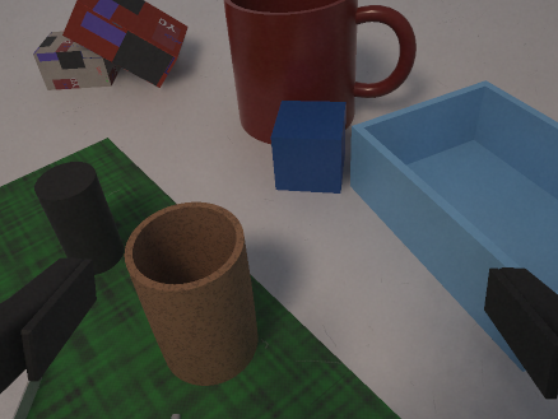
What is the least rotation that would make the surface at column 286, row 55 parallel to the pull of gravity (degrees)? approx. 0°
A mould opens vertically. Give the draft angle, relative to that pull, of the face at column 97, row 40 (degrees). approx. 0°
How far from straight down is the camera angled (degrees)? approx. 47°
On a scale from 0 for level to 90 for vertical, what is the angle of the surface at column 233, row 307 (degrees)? approx. 89°
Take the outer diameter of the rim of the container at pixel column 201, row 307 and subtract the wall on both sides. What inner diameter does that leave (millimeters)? approx. 39 mm
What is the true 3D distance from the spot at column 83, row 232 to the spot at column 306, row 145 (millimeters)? approx. 123 mm
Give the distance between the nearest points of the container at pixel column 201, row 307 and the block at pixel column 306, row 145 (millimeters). approx. 83 mm
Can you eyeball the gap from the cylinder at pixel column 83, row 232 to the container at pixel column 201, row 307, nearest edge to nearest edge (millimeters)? approx. 51 mm
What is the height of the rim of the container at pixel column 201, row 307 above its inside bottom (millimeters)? approx. 56 mm
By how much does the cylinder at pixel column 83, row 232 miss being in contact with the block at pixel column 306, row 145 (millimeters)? approx. 93 mm
